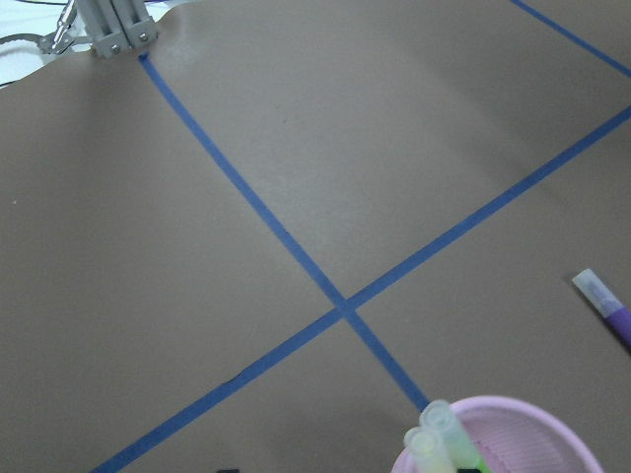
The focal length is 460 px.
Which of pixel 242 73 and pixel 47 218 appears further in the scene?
pixel 242 73

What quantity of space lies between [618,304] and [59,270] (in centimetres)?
42.3

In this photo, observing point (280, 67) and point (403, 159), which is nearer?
point (403, 159)

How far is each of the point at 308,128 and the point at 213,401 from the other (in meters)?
0.256

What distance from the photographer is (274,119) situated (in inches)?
17.38

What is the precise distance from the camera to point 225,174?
0.409 metres

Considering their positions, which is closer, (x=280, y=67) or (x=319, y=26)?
(x=280, y=67)

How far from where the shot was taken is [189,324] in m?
0.339

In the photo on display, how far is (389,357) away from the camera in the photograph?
325 mm

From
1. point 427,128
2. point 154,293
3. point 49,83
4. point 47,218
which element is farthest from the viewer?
point 49,83

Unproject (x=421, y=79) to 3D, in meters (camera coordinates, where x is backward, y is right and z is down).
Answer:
(-0.466, 0.108, -0.162)

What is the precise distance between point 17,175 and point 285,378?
1.008 feet

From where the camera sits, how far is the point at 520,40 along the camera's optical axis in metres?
0.493

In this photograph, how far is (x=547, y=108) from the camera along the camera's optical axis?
1.452 feet

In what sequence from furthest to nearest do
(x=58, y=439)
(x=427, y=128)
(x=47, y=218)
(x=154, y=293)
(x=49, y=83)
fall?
(x=49, y=83) → (x=427, y=128) → (x=47, y=218) → (x=154, y=293) → (x=58, y=439)

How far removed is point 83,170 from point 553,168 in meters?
0.421

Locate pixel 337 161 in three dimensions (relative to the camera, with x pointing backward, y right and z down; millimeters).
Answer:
(-414, 20, -70)

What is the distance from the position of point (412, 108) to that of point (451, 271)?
0.576 ft

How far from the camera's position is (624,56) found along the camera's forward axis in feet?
1.570

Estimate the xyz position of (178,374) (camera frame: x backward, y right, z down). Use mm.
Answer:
(-321, -96, 96)

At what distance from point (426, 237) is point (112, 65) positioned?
0.372m

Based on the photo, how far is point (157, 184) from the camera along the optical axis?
0.404 meters

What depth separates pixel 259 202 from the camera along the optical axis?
39.3 centimetres
